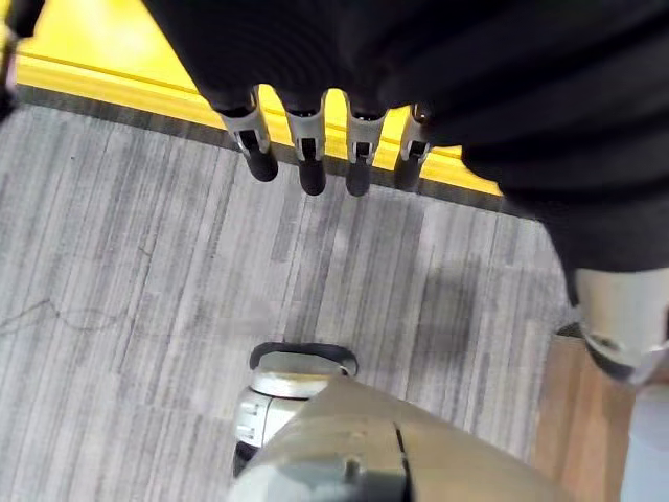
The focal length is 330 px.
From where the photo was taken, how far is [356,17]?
0.203ft

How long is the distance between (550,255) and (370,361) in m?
0.397

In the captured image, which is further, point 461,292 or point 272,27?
point 461,292

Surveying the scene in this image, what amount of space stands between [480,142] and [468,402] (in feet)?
2.056

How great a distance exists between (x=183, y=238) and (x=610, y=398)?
29.34 inches

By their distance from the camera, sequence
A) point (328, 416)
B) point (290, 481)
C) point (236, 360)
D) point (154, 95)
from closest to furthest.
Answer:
point (290, 481) → point (328, 416) → point (154, 95) → point (236, 360)

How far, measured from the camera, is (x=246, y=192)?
1.979ft

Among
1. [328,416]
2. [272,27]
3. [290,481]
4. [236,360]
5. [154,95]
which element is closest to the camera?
[272,27]

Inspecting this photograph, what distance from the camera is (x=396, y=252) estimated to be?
61.2 cm

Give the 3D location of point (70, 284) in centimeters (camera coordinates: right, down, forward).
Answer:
(-47.6, 2.8, 57.7)

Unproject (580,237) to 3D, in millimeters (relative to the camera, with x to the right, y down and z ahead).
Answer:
(54, -7, 74)

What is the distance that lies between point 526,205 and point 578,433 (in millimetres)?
648

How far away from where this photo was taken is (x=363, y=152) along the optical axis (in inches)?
5.93

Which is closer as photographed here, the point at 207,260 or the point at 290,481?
the point at 290,481

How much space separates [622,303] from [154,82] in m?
0.504

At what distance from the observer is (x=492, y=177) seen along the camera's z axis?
77 mm

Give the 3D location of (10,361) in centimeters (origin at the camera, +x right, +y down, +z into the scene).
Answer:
(-57.2, 16.0, 56.3)

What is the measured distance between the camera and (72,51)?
0.403 m

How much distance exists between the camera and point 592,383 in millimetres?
540

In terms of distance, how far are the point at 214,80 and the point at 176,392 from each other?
61.5 centimetres

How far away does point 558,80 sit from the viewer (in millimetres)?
61

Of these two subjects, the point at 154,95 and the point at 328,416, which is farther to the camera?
the point at 154,95

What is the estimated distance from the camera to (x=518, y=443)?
599 millimetres
